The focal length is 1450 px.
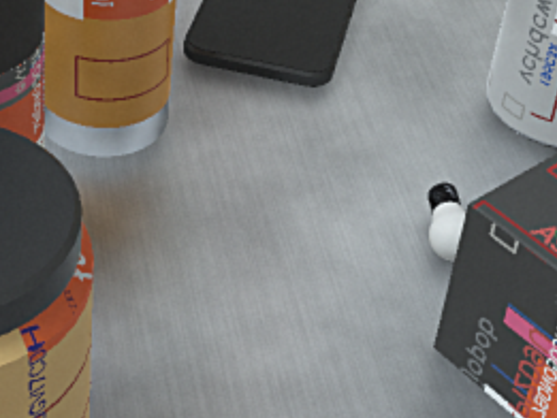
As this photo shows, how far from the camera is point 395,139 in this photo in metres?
0.617

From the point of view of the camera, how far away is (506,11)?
60.9cm

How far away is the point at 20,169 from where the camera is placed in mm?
398

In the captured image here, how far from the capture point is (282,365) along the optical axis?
0.517 meters

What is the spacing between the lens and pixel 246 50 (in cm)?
64.0

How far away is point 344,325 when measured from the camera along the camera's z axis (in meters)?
0.534

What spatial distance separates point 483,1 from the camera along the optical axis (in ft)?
2.307
